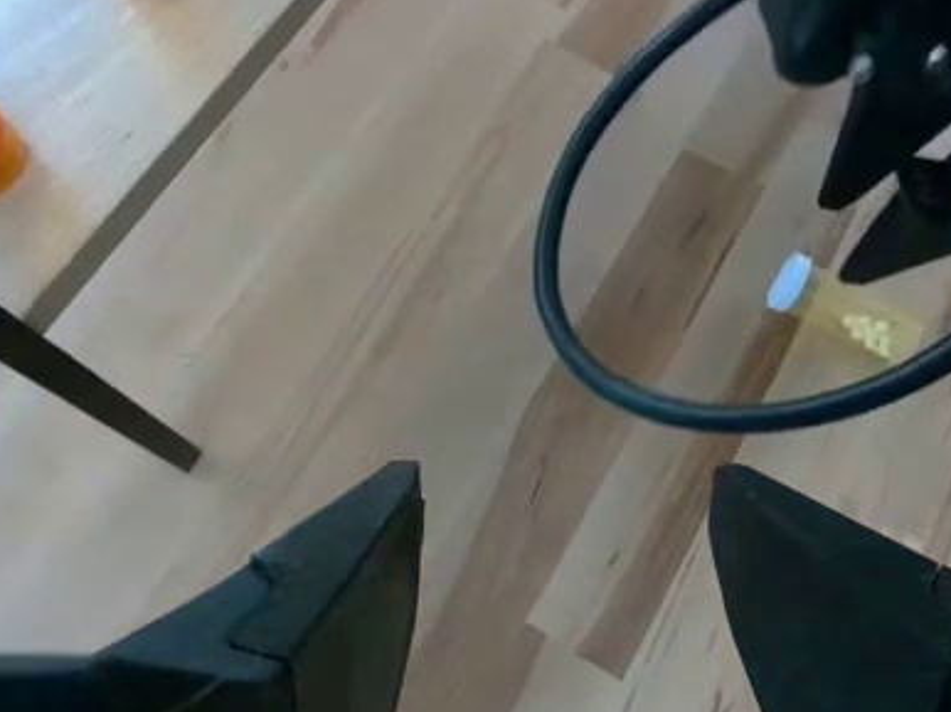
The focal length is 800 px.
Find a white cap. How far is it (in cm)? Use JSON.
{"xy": [787, 291], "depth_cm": 36.5}
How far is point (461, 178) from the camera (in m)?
0.38
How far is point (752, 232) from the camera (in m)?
0.38
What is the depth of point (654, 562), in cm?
33.1
